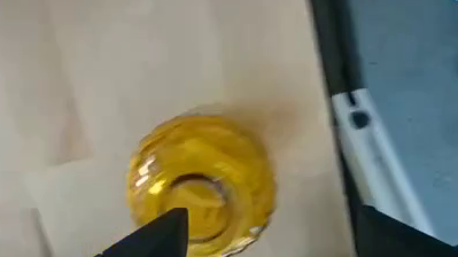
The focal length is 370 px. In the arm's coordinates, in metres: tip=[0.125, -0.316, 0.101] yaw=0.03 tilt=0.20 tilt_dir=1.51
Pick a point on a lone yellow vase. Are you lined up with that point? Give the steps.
Lone yellow vase: pixel (202, 185)
Going straight down, the gripper lands at: (268, 198)
Offset right in the picture ≈ -0.025 m
Offset up in the picture ≈ 0.007 m
Picture right, in the arm's axes = (cos(yaw), sin(yaw)) = (cos(0.03), sin(0.03)) = (1.000, 0.030)
Picture up, in the arm's axes = (-sin(yaw), cos(yaw)) = (-0.030, 1.000)
Move = offset right * picture right + offset up * picture up = -0.025 * (1.000, 0.030) + 0.007 * (-0.030, 1.000) = (-0.025, 0.006) m
New position = tip + move = (0.125, -0.316) + (-0.025, 0.006) = (0.100, -0.310) m
Distance to move = sqrt((-0.025)^2 + 0.006^2) = 0.026 m
Lined up (within 0.02 m)? 0.026 >= 0.02, so no
